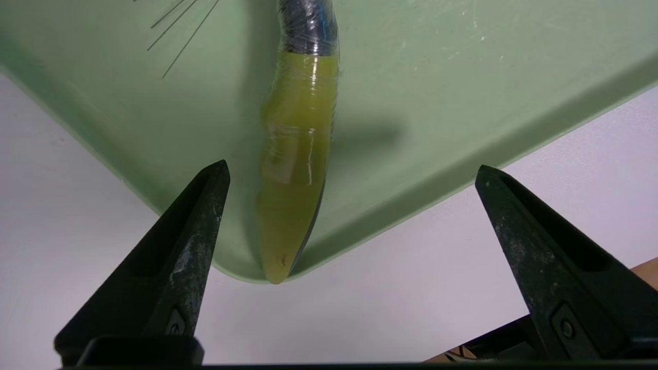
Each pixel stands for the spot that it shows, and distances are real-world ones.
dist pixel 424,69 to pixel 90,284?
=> Estimated: 8 inches.
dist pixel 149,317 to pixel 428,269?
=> Estimated: 7 inches.
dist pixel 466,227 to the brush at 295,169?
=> Estimated: 4 inches.
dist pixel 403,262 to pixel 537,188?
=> Estimated: 3 inches.
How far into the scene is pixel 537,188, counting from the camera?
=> Roughly 7 inches from the viewpoint.
